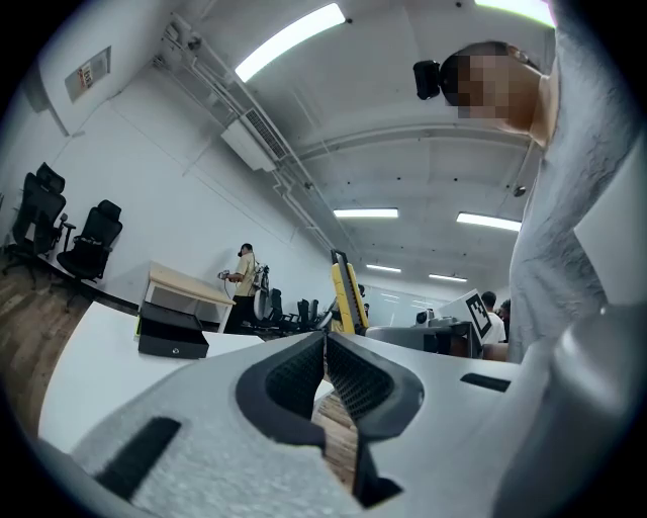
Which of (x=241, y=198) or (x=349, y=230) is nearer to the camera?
(x=241, y=198)

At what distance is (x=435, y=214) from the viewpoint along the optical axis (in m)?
2.979

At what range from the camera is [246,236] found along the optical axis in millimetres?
2690

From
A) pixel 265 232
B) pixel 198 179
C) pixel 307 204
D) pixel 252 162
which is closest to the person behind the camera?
pixel 198 179

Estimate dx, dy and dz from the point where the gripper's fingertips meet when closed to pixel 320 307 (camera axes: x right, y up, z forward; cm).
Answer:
(-11.1, -175.2, 521.6)

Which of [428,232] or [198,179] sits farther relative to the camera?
[428,232]

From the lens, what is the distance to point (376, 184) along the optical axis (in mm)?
2852

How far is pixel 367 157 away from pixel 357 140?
15.54 inches

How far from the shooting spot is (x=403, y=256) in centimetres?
535.3

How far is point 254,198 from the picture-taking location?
8.917 ft

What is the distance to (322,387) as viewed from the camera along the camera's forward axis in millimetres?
578

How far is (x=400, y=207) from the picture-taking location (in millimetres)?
3217

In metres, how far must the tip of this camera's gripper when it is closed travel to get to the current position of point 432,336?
0.104

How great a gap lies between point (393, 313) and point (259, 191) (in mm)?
5526

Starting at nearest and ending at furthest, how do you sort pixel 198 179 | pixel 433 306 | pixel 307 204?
pixel 198 179, pixel 307 204, pixel 433 306

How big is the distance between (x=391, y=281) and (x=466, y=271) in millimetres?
3057

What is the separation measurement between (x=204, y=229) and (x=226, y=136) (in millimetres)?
1471

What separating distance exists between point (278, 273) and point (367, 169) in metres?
2.911

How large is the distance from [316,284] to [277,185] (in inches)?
130.63

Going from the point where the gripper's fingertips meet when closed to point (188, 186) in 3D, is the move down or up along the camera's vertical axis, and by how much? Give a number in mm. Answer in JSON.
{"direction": "up", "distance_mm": 1076}

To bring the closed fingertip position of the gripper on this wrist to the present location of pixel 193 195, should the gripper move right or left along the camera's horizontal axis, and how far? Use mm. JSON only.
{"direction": "left", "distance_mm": 1939}

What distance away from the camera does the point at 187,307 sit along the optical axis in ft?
6.212

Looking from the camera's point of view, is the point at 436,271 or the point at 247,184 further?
the point at 436,271

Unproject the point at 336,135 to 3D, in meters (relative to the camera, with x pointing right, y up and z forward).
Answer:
(0.184, 1.829, 1.940)

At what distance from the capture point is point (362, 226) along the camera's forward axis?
14.724 feet

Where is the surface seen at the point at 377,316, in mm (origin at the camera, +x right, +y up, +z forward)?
(1964, -2176, 5222)

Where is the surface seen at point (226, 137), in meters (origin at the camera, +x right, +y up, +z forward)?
(-1.460, 1.807, 1.725)
